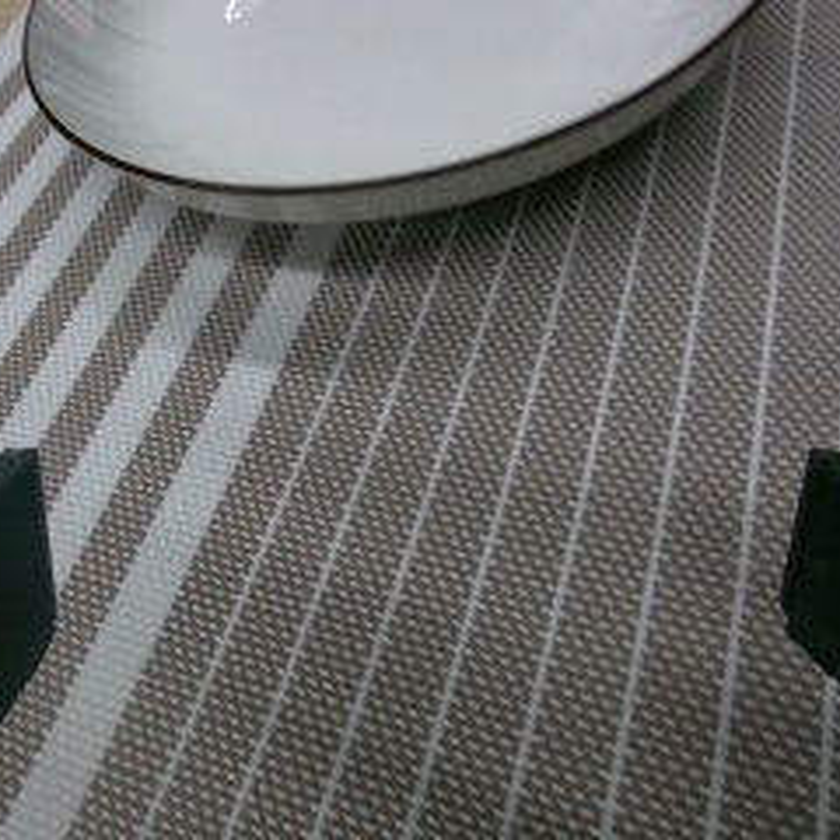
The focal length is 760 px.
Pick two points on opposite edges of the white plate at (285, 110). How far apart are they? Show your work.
Actual span ≈ 13.0 cm
Edges: (47, 110), (659, 110)
Span in the image = 659 - 47 = 612 px
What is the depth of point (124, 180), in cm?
20.2
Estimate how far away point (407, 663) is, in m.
0.122
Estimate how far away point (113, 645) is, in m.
0.134
